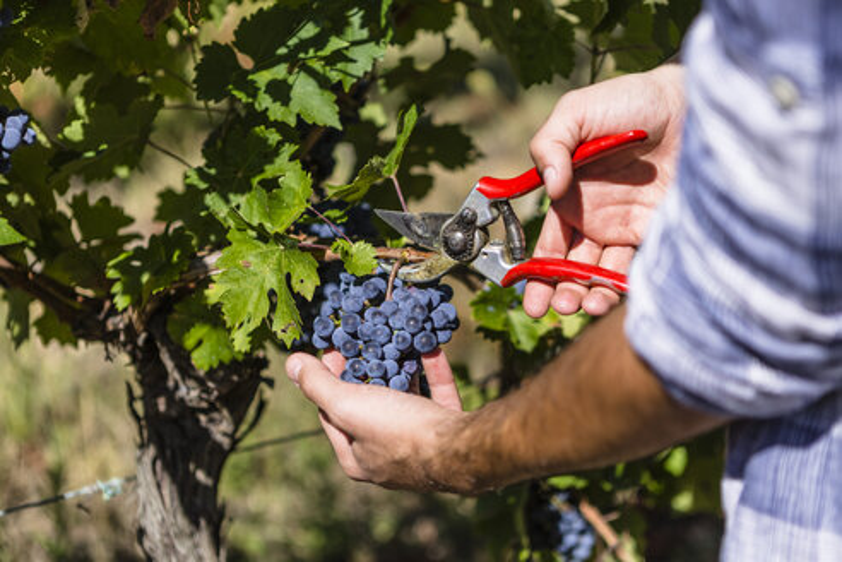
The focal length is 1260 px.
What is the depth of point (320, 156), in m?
1.093
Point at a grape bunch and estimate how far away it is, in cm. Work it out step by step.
Location: (384, 328)
Opposite edges: (312, 329), (457, 324)
Span in the image = sqrt((457 - 312)**2 + (329 - 324)**2) = 145 px
True span ~ 10.0 cm
Distance = focal length * true span / span in the image = 1260 * 10.0 / 145 = 86.9 cm
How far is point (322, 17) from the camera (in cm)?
91.0
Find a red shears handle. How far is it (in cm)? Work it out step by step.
Location: (577, 158)
Opposite edges: (483, 194), (646, 132)
Span in the image = sqrt((646 - 483)**2 + (194 - 132)**2) = 174 px
True span ~ 12.2 cm
Distance = focal length * true span / span in the image = 1260 * 12.2 / 174 = 88.3 cm
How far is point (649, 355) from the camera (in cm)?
62.8
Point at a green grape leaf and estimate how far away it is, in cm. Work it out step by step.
Location: (257, 286)
Opposite edges: (247, 350), (271, 244)
Span in the image = sqrt((271 - 247)**2 + (350 - 244)**2) = 109 px
True span ~ 7.5 cm
Distance = focal length * true span / span in the image = 1260 * 7.5 / 109 = 86.7 cm
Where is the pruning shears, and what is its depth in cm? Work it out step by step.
Location: (498, 254)
Opposite edges: (399, 271), (646, 137)
Span in the image = sqrt((646 - 399)**2 + (271 - 137)**2) = 281 px
True span ~ 20.1 cm
Distance = focal length * true span / span in the image = 1260 * 20.1 / 281 = 90.1 cm
